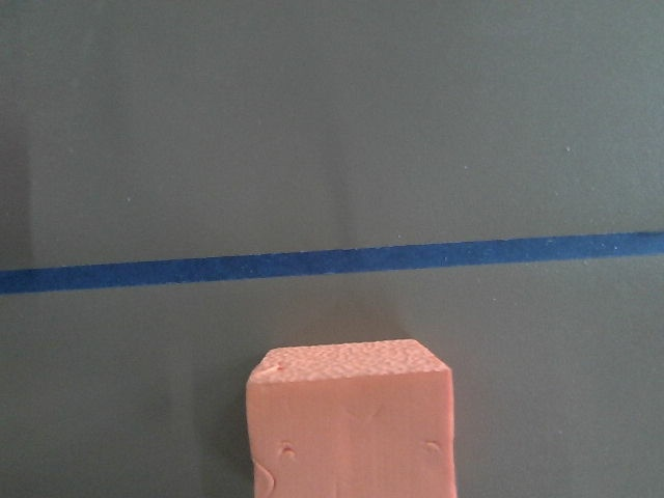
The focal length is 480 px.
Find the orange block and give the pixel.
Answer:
(352, 420)

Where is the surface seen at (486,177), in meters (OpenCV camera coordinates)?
(0.063, -0.030, 0.197)

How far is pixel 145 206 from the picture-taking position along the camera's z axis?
0.197 meters

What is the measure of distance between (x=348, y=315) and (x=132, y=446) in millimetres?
101

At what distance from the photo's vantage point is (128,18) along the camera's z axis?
7.89 inches

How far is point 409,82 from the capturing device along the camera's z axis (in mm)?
198

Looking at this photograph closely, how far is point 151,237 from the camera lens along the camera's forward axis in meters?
0.197

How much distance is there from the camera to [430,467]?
5.34 inches

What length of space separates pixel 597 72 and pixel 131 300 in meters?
0.213

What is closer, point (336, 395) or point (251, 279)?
point (336, 395)

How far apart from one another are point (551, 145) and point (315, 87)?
0.326 ft

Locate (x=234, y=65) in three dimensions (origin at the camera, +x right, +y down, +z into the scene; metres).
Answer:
(-0.040, -0.077, 0.199)

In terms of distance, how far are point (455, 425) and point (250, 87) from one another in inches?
6.33

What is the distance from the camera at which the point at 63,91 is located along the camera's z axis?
0.654 ft

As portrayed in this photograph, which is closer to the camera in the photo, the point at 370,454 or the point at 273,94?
the point at 370,454

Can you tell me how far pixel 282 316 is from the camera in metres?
0.195

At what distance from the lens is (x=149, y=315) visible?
19.5 centimetres
